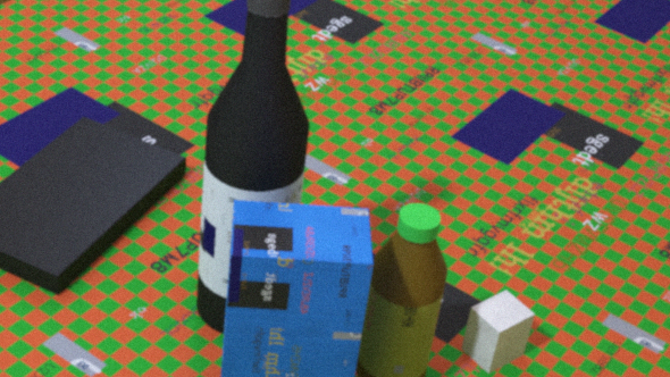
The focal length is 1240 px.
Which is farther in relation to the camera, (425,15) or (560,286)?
(425,15)

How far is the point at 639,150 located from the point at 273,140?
0.528m

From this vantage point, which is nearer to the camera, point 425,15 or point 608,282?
point 608,282

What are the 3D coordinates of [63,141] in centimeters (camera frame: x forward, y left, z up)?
(114.7, 25.0, 4.3)

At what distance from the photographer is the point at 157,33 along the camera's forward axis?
1.355 m

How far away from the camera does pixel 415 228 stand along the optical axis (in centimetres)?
88.6

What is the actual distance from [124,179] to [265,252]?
32.3cm

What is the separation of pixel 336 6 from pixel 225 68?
0.642ft

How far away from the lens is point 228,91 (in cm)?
89.3

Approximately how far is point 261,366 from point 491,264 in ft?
0.985

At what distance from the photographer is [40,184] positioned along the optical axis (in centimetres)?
109.4

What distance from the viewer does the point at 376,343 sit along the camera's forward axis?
3.103 feet

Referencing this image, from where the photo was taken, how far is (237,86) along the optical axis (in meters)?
0.885

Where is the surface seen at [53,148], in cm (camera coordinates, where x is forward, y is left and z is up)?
(113.7, 25.6, 3.7)

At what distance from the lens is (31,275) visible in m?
1.020

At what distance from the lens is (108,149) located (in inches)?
45.08
